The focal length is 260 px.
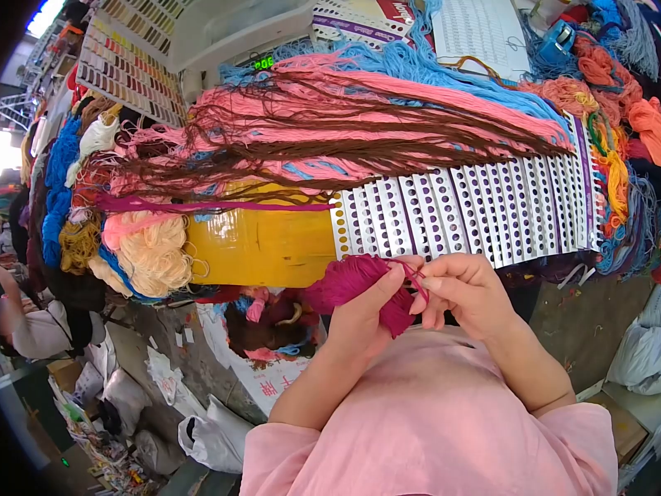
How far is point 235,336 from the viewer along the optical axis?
92.6 centimetres

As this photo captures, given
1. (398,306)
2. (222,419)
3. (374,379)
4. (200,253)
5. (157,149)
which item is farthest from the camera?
(222,419)

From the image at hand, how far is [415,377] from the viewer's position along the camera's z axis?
0.254m

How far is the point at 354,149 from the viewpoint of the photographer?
33.0 cm

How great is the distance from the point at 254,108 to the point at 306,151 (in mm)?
113

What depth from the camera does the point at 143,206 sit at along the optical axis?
0.350m

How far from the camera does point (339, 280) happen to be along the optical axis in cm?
23.4

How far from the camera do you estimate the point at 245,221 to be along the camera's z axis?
42.1cm

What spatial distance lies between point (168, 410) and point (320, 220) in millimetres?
1932

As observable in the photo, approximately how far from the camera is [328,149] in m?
0.340

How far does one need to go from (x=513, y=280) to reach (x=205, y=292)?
648 mm

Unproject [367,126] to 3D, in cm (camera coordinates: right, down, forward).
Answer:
(4.9, -16.8, 32.2)

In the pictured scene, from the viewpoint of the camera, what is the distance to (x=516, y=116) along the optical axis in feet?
0.824

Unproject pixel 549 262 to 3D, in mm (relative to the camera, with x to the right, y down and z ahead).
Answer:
(347, 26, 293)

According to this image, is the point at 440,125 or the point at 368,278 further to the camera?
the point at 440,125

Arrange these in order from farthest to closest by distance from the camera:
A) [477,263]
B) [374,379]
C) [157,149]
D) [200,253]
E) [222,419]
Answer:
[222,419], [200,253], [157,149], [374,379], [477,263]

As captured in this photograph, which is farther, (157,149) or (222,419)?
(222,419)

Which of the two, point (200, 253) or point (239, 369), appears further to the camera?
point (239, 369)

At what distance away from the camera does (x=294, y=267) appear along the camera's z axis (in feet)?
1.372

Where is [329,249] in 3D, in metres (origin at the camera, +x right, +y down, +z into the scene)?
(-0.001, 0.002, 0.402)

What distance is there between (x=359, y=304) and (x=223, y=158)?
33.2 centimetres

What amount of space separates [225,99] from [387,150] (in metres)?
0.271

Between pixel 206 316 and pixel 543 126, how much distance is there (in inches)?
54.83
